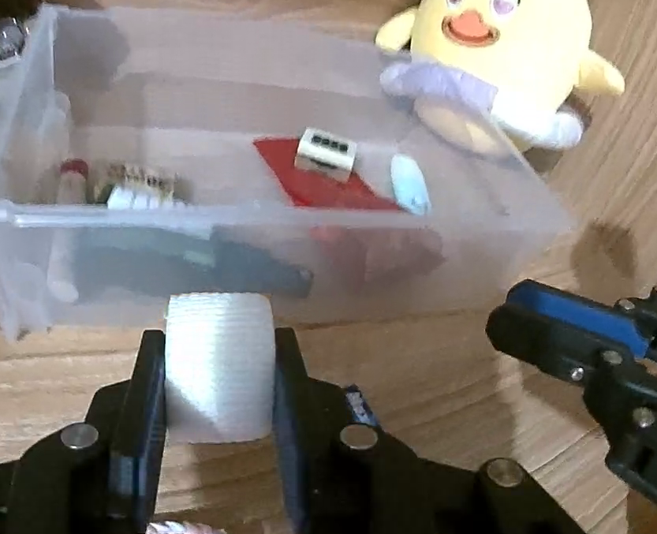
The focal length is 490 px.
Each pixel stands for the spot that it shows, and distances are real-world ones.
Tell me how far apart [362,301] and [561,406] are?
0.139 metres

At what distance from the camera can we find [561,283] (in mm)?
320

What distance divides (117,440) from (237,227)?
90 millimetres

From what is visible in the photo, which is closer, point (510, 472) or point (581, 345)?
point (510, 472)

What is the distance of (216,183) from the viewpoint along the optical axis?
0.267 meters

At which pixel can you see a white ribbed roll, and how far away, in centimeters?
(219, 368), 10.2 centimeters

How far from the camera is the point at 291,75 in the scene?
0.936ft

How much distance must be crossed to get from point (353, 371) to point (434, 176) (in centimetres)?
16.3

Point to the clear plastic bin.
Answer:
(32, 218)

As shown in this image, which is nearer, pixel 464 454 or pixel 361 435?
pixel 361 435

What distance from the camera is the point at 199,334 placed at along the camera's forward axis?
10.4 cm

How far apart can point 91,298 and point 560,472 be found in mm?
241

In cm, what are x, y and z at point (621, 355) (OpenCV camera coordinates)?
(9.6, 3.0, 13.4)

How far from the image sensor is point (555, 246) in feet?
1.142

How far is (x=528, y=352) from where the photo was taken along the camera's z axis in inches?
6.21

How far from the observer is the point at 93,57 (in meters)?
0.232

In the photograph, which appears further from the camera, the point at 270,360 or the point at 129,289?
the point at 129,289

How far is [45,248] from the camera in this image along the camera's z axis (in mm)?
134

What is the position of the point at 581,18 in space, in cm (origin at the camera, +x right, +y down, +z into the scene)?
(20.4, -17.6, 29.7)
